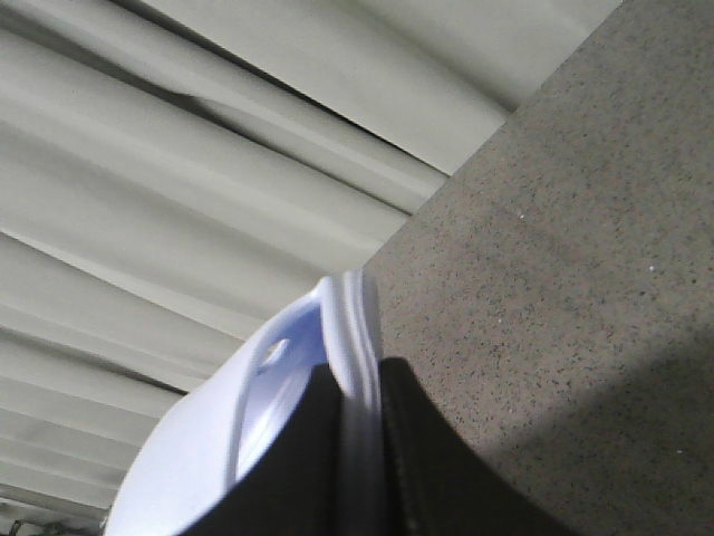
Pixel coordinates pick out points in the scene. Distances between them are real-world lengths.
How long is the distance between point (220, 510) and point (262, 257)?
72.5cm

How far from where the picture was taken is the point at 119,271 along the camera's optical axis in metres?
0.761

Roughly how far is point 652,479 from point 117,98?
1.963ft

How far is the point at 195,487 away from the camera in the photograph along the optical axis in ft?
0.455

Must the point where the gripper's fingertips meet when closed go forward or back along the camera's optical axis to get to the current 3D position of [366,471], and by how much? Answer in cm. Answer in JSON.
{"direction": "back", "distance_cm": 2.8}

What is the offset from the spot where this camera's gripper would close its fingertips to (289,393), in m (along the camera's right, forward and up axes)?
(-0.023, 0.049, -0.010)

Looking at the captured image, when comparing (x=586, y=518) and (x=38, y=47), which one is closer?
(x=586, y=518)

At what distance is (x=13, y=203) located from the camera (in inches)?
27.23

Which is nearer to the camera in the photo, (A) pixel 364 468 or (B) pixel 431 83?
(A) pixel 364 468

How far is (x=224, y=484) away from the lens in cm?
13.3

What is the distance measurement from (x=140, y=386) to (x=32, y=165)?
516mm

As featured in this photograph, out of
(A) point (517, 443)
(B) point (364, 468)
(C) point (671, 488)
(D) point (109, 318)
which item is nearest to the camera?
(B) point (364, 468)

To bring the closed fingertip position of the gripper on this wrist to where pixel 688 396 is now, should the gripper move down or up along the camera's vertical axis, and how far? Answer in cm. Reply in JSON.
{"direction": "down", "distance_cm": 4.2}

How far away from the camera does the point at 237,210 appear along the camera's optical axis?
0.712 m

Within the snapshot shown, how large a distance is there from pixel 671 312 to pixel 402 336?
0.303 m

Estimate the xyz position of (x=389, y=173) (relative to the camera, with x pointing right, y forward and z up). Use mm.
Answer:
(34, 641, 97)

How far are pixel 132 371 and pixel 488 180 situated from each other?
0.796 m

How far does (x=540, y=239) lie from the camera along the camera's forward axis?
44.8 centimetres

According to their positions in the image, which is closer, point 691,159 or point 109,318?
point 691,159

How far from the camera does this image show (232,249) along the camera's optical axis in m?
0.769

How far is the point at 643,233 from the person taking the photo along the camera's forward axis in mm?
359

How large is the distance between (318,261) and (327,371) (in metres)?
0.677

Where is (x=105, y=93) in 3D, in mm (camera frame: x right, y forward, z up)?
(-279, 600, 177)

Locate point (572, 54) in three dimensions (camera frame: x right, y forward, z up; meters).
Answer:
(0.199, 0.518, 0.190)

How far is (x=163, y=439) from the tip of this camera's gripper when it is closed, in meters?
0.080

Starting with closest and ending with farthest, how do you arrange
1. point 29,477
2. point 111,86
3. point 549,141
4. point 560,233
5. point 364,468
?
point 364,468
point 560,233
point 549,141
point 111,86
point 29,477

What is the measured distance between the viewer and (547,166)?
0.481 meters
